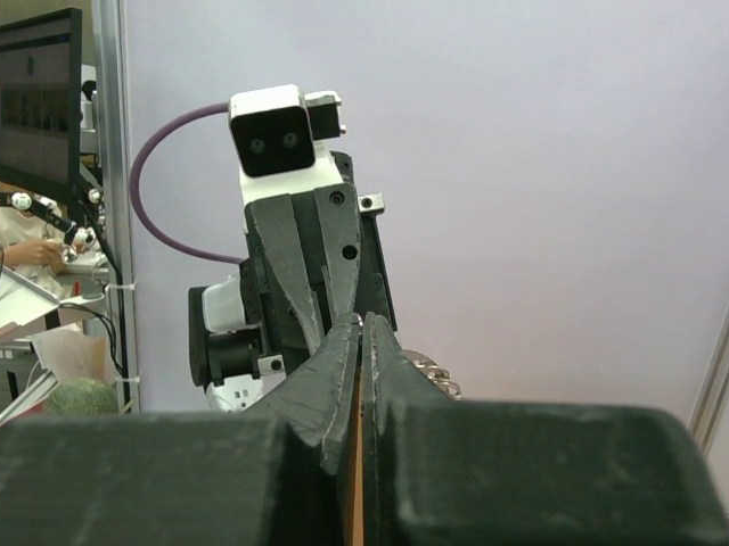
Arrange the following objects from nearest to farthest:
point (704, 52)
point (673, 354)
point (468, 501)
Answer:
1. point (468, 501)
2. point (704, 52)
3. point (673, 354)

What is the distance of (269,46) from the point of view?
0.662 meters

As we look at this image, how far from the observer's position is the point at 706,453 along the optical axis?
90.4 centimetres

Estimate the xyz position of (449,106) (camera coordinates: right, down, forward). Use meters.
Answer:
(0.123, -0.242, 0.708)

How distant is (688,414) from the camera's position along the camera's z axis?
2.999 feet

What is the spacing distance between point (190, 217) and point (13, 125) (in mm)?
247

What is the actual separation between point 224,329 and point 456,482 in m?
0.560

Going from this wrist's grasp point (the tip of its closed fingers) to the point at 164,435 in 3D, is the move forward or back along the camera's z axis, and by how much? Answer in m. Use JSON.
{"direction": "back", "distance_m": 0.116}

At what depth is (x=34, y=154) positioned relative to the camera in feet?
1.922

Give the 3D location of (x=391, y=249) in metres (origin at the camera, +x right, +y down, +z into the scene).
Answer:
(0.042, -0.037, 0.770)

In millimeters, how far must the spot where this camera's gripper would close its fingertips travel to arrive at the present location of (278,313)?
103

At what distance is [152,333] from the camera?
76.8 centimetres

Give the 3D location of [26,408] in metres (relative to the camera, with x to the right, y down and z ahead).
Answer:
(-0.624, 0.251, 0.890)

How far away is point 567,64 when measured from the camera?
0.701 meters

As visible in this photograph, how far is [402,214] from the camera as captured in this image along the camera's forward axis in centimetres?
75.4

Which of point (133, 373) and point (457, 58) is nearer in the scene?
point (457, 58)

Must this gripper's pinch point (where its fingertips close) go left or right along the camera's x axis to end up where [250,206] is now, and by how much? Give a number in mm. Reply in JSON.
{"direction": "left", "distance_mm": 51}

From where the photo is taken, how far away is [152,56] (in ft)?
2.143

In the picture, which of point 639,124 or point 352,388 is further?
point 639,124

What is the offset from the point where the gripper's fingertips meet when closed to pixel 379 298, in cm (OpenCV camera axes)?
(1.5, -0.4, 10.8)

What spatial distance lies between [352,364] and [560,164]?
28.99 inches

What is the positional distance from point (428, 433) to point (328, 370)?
67mm

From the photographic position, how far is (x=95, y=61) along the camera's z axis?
63.2 centimetres

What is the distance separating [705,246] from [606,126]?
279 mm

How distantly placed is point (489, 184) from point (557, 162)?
110 millimetres

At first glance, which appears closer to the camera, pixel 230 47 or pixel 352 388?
pixel 352 388

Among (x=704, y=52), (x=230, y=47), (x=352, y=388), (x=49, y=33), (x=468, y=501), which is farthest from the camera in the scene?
(x=704, y=52)
